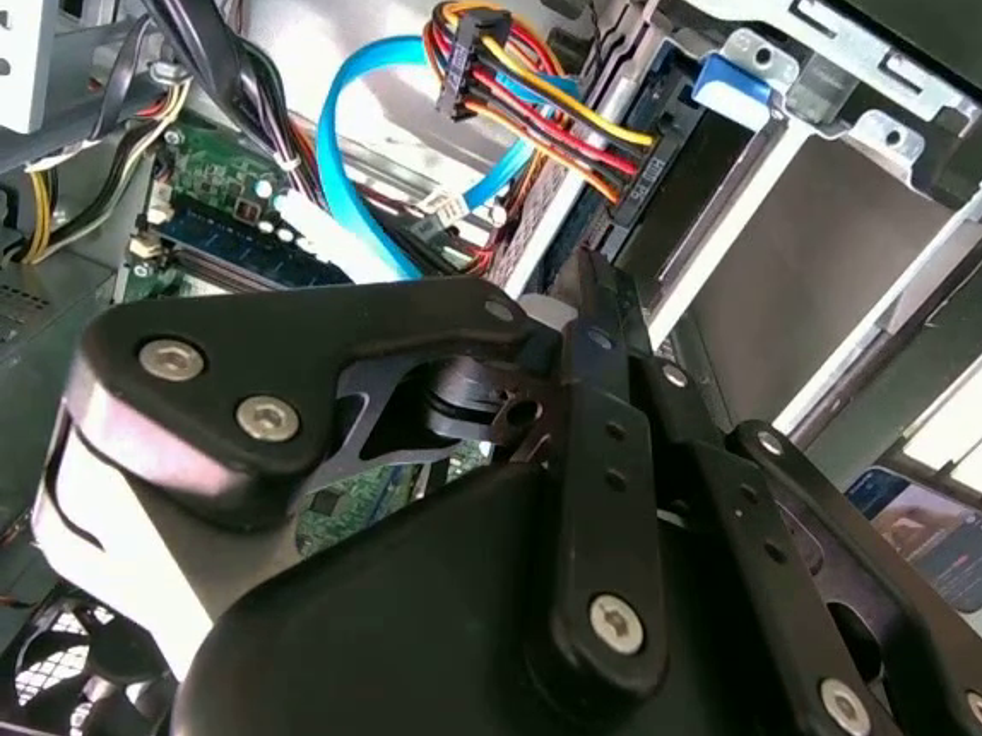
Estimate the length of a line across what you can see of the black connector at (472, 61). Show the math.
Physical span ≈ 2.4 cm
Opposite edges: (453, 120), (489, 11)
Apparent span = √((489 - 453)² + (120 - 11)²) = 115 px
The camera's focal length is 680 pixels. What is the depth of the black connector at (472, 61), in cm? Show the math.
Distance from the camera = focal length × physical span / apparent span = 680 × 2.4 / 115 = 14.2 cm
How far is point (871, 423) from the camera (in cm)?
17.1
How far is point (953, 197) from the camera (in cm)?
14.5
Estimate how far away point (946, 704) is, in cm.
7.9
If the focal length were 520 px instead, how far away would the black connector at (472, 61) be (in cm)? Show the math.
Distance from the camera = focal length × physical span / apparent span = 520 × 2.4 / 115 = 10.9 cm
